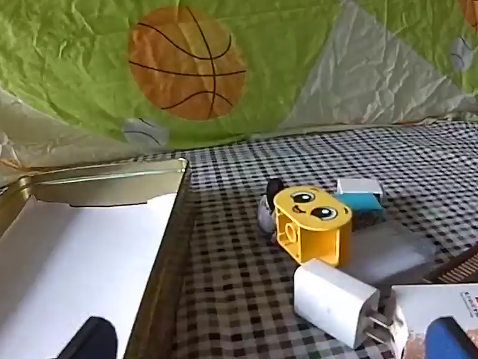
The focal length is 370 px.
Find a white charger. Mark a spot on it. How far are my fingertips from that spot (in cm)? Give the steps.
Where the fingertips would meet: pixel (268, 310), depth ~ 13.1 cm
White charger: pixel (332, 299), depth ~ 19.7 cm
Ahead = object depth - fingertip depth = 19.7 - 13.1 = 6.6 cm
Right of the fingertips ~ 3.5 cm
Down from the fingertips ~ 1.2 cm
Distance = sqrt(ahead**2 + right**2 + down**2) = sqrt(6.6**2 + 3.5**2 + 1.2**2) = 7.6 cm
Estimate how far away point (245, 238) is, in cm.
31.4
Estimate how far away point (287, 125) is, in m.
0.54
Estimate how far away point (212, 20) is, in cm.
43.0
